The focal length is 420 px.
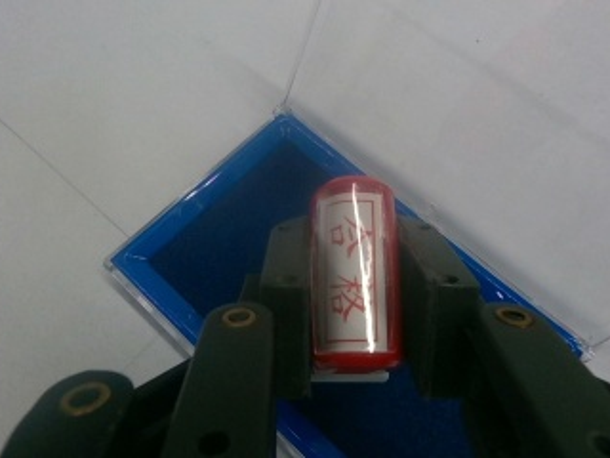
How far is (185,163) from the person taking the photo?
0.166 m

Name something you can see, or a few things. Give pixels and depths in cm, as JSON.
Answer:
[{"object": "stamp", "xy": [357, 277], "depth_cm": 9.0}]

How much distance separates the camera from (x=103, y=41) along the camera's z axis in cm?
18.8

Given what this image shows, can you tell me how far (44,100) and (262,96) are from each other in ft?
0.297

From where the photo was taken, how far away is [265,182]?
5.85 inches

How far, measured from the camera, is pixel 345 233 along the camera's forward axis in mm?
94

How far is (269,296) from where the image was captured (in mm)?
77

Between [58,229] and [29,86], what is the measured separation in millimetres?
70

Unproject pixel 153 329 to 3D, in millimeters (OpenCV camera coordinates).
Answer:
(-52, 34, 141)

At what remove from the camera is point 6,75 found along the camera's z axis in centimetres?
17.8

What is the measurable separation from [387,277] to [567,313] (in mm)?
103

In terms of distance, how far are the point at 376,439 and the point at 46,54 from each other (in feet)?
0.667

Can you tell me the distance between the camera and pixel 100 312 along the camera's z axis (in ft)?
0.468

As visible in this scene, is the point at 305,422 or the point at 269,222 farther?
the point at 269,222

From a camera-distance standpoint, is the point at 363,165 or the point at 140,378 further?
the point at 363,165

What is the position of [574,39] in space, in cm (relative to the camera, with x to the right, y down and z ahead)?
(13.8, -9.7, 20.7)

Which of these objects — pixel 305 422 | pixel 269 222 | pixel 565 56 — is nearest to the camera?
pixel 305 422

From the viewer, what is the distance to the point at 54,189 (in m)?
0.159
